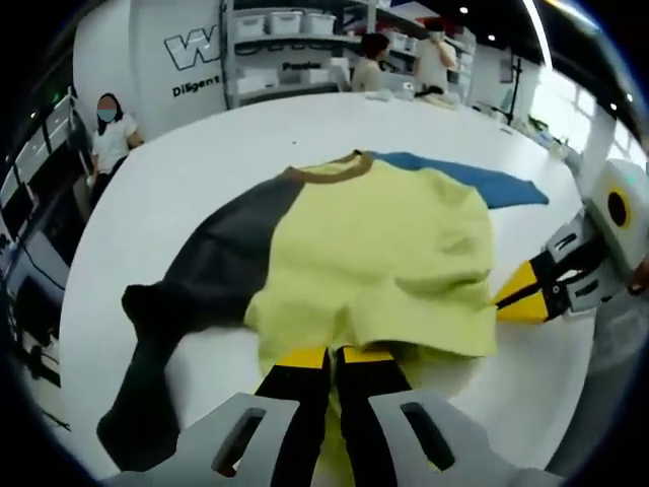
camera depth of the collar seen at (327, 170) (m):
0.281
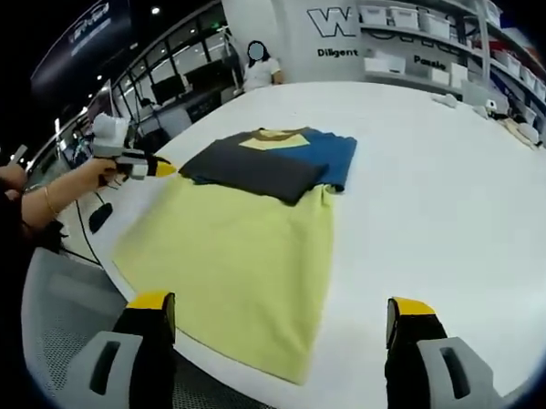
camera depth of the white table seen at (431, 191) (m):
0.213
